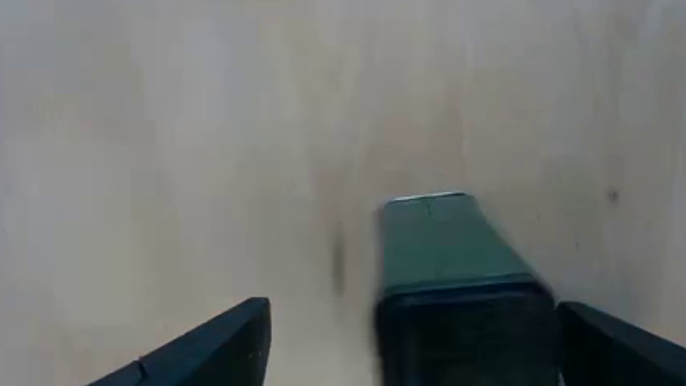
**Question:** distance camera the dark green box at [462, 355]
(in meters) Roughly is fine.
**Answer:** About 0.08 meters.

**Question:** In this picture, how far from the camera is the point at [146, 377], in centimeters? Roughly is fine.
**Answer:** It's roughly 7 centimeters from the lens.

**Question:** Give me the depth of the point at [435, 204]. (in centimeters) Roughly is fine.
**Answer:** 15 centimeters.

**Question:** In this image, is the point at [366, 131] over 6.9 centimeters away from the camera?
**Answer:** yep

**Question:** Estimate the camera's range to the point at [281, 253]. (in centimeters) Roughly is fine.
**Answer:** 17 centimeters from the camera.

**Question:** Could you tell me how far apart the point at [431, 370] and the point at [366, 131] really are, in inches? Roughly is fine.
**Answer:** About 4 inches.

